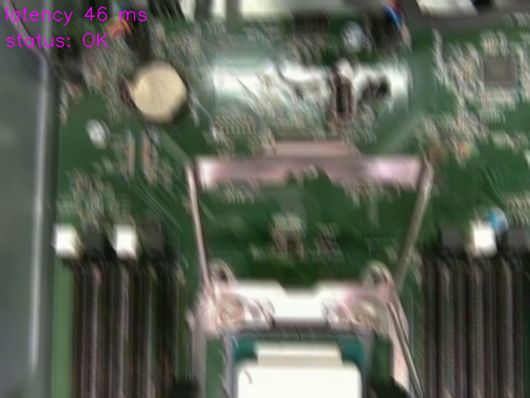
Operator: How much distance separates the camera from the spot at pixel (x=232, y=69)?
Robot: Approximately 168 millimeters
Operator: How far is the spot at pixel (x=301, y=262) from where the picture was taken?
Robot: Approximately 162 millimeters
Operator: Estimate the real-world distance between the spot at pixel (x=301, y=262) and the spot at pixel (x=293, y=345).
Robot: Approximately 29 millimeters
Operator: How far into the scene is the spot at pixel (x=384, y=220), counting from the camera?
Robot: Approximately 162 millimeters
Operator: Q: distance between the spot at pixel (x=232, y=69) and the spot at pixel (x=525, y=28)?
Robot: Approximately 108 millimeters
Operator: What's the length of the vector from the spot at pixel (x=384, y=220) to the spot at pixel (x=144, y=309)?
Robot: Approximately 91 millimeters
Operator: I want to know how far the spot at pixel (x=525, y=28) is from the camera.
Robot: Approximately 166 millimeters
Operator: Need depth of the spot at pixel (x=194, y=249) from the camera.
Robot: Approximately 163 millimeters
